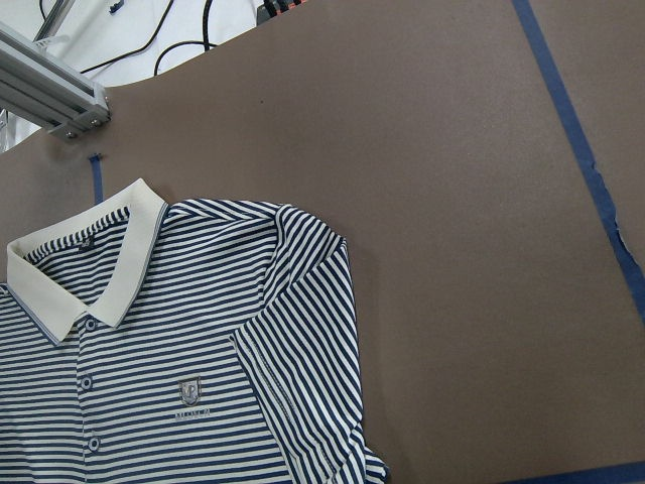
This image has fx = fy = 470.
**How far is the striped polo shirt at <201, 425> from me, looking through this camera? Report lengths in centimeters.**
It's 35.5 centimeters away.

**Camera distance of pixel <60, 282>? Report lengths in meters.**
It's roughly 0.442 meters from the lens.

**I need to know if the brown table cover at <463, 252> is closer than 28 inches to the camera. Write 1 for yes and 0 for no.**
1

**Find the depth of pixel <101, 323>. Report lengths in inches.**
16.0 inches or so.

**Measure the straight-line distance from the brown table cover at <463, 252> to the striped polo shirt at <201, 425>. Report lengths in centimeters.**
Approximately 23.3 centimeters.

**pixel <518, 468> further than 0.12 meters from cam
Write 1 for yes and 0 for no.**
1

